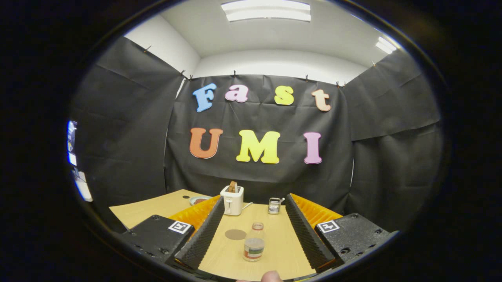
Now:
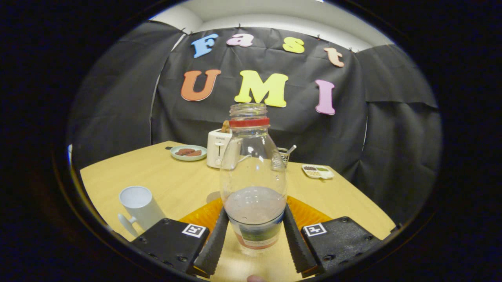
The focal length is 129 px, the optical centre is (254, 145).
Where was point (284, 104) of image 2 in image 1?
[277, 160]
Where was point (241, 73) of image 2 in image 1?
[240, 132]
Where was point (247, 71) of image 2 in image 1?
[245, 131]
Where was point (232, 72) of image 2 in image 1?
[232, 131]
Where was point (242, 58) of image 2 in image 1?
[239, 116]
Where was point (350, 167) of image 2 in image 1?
[339, 201]
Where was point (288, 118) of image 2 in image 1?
[281, 172]
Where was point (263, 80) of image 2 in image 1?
[259, 140]
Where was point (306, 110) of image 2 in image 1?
[296, 164]
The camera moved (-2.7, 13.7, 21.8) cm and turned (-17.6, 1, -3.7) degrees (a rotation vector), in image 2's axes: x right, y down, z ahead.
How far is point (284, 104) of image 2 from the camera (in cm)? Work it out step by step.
Same point in image 1: (277, 160)
Lens distortion: too large to triangulate
Depth: about 76.6 cm
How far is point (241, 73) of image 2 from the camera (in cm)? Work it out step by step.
Same point in image 1: (240, 132)
Lens distortion: too large to triangulate
Depth: about 76.2 cm
